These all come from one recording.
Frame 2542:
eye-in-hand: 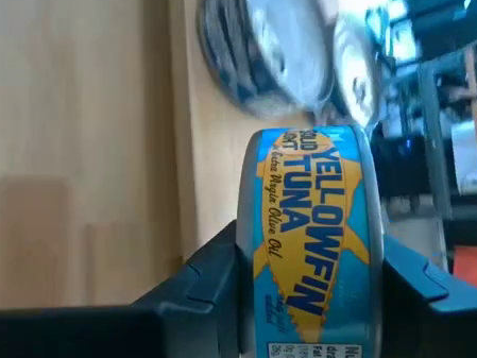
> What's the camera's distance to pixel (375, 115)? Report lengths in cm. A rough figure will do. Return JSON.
{"value_cm": 26}
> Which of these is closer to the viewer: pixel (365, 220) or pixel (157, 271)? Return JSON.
{"value": "pixel (365, 220)"}
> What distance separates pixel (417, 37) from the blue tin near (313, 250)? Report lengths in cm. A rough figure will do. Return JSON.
{"value_cm": 362}
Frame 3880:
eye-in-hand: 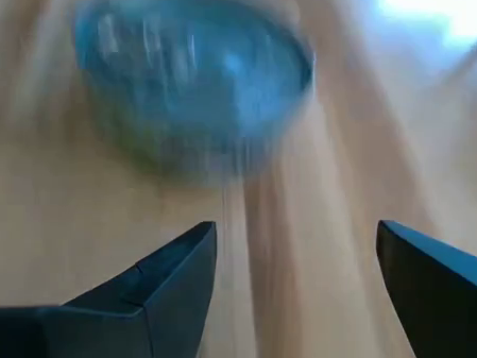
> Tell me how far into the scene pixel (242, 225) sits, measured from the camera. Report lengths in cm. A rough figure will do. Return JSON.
{"value_cm": 13}
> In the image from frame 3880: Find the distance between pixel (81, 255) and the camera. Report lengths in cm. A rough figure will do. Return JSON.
{"value_cm": 11}
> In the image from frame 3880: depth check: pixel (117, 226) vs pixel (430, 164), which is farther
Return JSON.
{"value": "pixel (430, 164)"}
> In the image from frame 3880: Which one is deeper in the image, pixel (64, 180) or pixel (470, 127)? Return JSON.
{"value": "pixel (470, 127)"}
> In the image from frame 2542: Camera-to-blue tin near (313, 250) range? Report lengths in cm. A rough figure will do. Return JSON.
{"value_cm": 7}
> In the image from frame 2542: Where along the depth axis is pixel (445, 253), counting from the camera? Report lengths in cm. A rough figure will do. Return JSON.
{"value_cm": 365}
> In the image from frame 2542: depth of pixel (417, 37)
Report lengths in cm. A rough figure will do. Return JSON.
{"value_cm": 302}
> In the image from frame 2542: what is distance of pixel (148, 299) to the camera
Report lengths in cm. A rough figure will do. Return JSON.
{"value_cm": 6}
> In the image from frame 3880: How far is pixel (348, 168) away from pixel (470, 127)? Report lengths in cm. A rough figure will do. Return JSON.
{"value_cm": 11}
